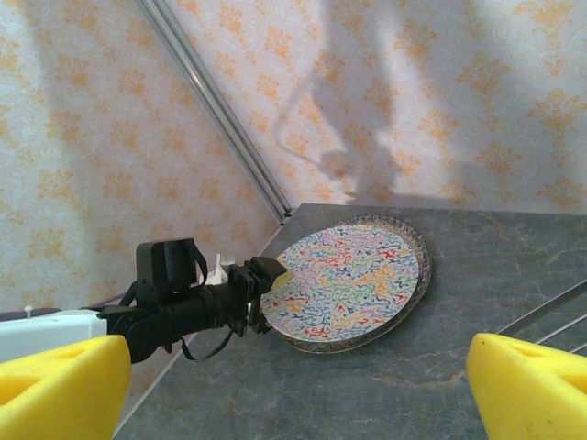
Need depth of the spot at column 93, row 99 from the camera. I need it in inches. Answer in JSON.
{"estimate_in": 23}

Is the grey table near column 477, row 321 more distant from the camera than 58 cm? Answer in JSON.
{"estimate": false}

